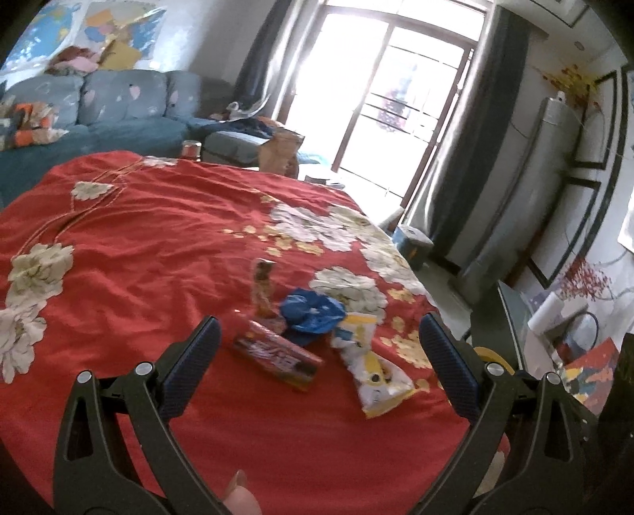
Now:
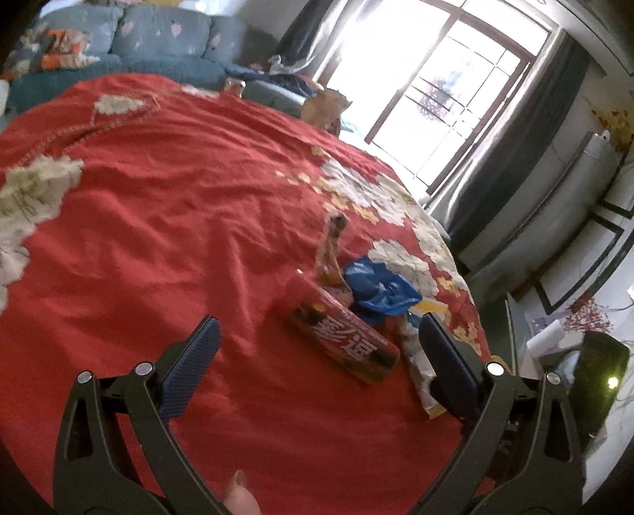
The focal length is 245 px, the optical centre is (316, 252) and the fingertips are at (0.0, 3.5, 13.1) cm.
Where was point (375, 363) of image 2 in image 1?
[301, 373]
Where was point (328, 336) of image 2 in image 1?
[260, 356]
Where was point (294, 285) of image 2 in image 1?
[231, 322]
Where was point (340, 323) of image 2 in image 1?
[267, 344]
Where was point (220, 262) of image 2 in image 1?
[181, 312]
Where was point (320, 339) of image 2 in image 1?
[255, 358]
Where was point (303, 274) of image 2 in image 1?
[241, 312]
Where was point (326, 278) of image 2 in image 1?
[261, 312]
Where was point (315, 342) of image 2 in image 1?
[252, 361]
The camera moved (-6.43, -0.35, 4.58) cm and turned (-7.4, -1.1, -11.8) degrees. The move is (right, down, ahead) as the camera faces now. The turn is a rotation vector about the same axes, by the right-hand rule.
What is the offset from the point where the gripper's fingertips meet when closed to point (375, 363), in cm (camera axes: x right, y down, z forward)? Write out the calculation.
Match in image 1: (301, 373)
Lens distortion: too large to triangulate
Depth: about 14.3 cm
Right of the camera: about 3.8 cm
Down from the camera: about 7.2 cm
Offset = (right, down, depth) - fingertips = (3.8, 7.2, 14.3) - (0.0, 3.5, 13.1) = (3.8, 3.7, 1.2) cm
Between the fingers? no
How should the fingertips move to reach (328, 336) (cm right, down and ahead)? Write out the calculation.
Match in image 1: (260, 356)
Lens distortion: too large to triangulate
Depth: about 14.8 cm
Right of the camera: about 0.8 cm
Down from the camera: about 5.4 cm
Offset = (right, down, depth) - fingertips = (0.8, 5.4, 14.8) - (0.0, 3.5, 13.1) = (0.8, 1.9, 1.7) cm
Between the fingers? no
